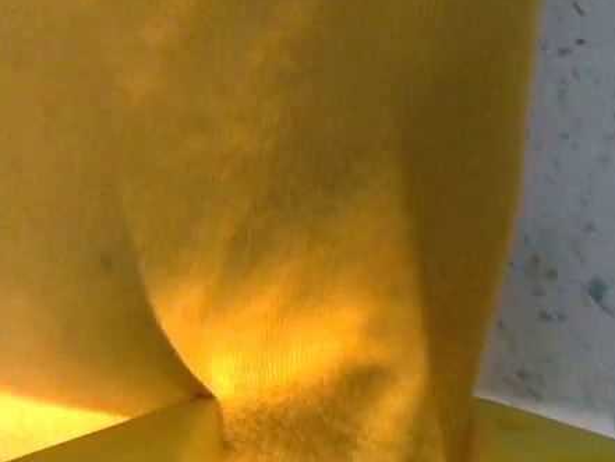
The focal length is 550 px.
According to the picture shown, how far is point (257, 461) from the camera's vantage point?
0.096 m

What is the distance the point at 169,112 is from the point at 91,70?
0.054 feet

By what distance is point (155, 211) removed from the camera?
0.094 meters

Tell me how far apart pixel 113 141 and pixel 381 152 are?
4.6cm

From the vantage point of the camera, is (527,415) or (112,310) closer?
(527,415)

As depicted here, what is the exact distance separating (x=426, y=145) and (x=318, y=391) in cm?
4.3

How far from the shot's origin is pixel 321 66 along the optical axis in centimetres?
8.2

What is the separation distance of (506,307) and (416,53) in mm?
47

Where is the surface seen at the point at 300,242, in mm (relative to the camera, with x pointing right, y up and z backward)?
(-1, -2, -86)

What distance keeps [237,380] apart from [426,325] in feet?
0.107

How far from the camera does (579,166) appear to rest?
0.088 meters

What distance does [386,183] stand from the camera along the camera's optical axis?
0.083m

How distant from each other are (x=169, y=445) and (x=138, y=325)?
0.030 metres

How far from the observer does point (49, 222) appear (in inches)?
3.95

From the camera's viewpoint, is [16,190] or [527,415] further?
[16,190]

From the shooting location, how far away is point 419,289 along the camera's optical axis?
86mm

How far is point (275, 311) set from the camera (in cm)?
8.8

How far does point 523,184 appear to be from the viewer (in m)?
0.090

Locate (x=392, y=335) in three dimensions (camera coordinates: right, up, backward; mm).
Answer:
(14, -17, -88)

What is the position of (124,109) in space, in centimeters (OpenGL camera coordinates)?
(-3.1, 2.1, -9.3)
